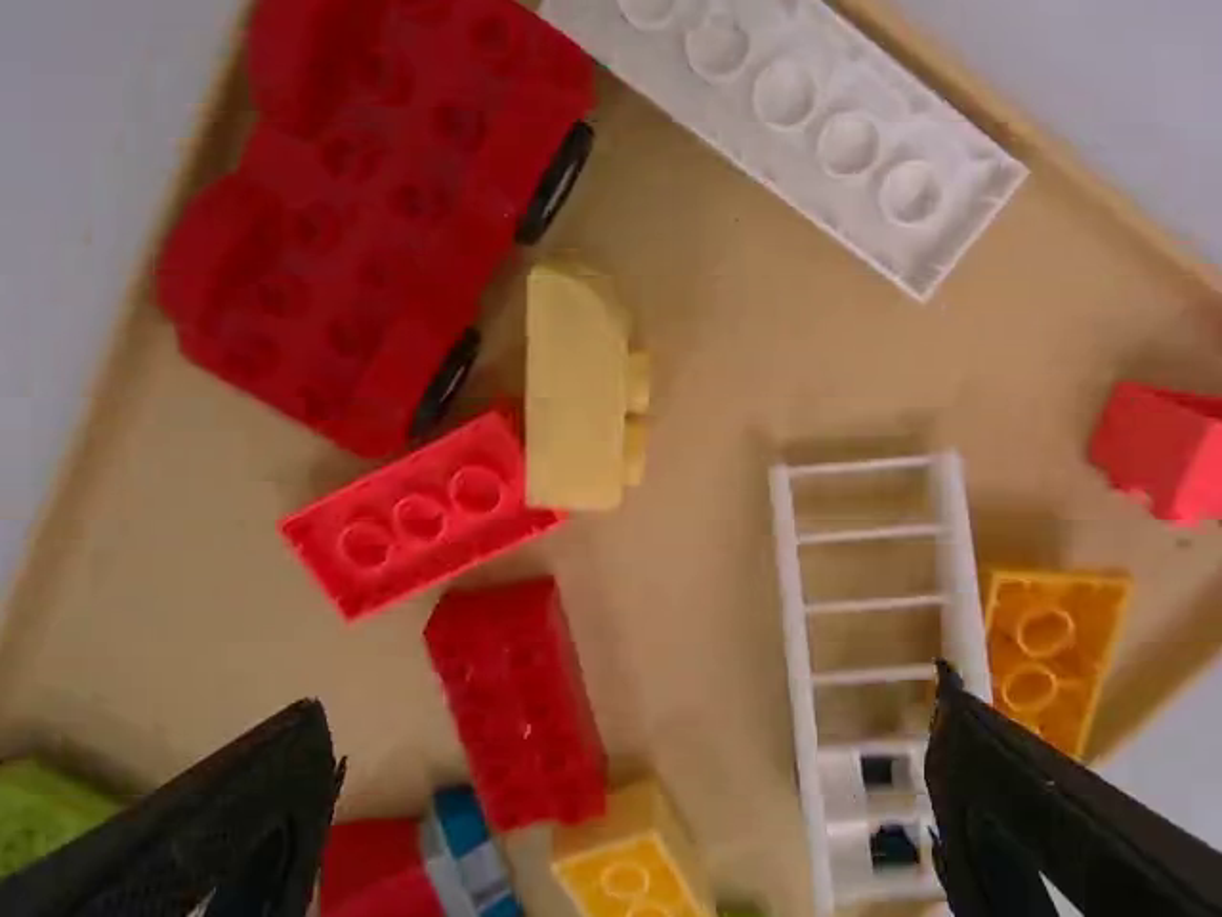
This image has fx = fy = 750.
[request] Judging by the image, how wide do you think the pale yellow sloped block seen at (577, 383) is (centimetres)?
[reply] 2.6 centimetres
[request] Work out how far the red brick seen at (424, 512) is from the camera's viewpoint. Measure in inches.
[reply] 7.1 inches
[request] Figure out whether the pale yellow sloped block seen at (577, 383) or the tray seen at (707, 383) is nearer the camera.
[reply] the pale yellow sloped block
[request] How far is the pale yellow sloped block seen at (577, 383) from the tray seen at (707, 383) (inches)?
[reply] 1.7 inches
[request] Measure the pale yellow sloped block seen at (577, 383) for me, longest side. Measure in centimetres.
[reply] 5.0 centimetres
